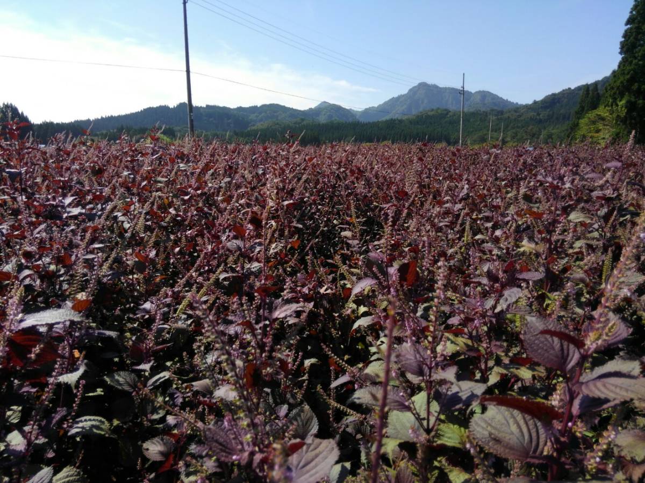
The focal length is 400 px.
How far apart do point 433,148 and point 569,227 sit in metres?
8.66

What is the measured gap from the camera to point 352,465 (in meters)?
1.79

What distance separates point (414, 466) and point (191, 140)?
9.27 meters

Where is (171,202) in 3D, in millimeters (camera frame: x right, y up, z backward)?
(-1627, 420, -4266)

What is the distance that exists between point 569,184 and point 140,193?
12.1 feet

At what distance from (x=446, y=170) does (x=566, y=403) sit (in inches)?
251

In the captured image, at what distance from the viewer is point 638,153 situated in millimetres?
8578

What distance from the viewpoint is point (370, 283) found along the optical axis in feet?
5.67

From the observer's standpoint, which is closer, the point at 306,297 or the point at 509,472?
the point at 509,472

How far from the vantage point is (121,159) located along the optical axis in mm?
5723

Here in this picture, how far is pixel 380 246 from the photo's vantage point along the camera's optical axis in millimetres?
3148

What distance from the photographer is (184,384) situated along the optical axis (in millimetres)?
1751

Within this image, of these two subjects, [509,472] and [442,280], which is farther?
[509,472]

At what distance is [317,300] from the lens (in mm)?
2676

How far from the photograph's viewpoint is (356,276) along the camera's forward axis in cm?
295

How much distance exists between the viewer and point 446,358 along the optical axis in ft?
5.47

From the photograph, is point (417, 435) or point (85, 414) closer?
point (417, 435)

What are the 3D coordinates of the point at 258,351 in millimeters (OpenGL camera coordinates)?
(-211, -362, -1296)

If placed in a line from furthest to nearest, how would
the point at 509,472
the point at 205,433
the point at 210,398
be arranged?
1. the point at 210,398
2. the point at 509,472
3. the point at 205,433

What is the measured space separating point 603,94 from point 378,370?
58.6m

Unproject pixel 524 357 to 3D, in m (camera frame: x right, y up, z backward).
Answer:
(0.83, -0.47, -1.62)

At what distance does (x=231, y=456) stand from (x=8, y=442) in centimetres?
105

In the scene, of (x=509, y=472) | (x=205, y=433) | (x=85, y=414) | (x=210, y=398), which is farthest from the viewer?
(x=85, y=414)
